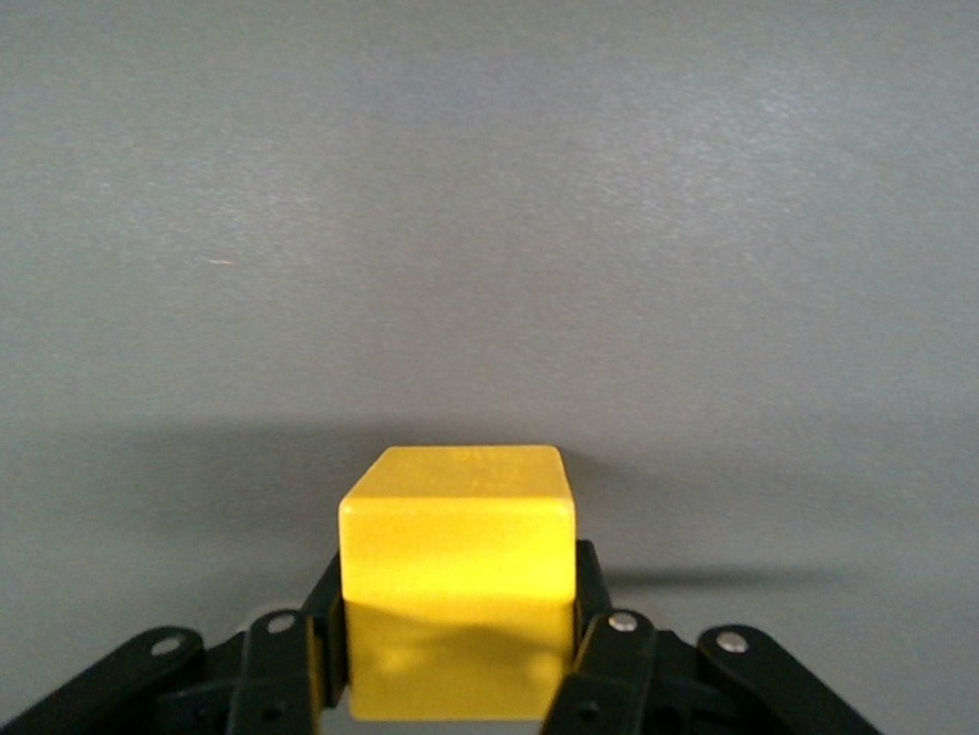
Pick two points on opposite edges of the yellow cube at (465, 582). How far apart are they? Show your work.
Actual span: about 4.8 cm
Edges: (343, 582), (574, 582)
Span in the image = 574 - 343 = 231 px
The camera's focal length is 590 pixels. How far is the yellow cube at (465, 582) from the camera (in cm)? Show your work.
Depth = focal length * actual span / span in the image = 590 * 4.8 / 231 = 12.3 cm
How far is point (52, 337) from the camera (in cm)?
17.4
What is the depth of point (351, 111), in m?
0.17
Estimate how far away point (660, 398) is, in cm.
17.0
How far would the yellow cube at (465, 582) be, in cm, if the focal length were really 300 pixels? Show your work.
Depth = focal length * actual span / span in the image = 300 * 4.8 / 231 = 6.2 cm
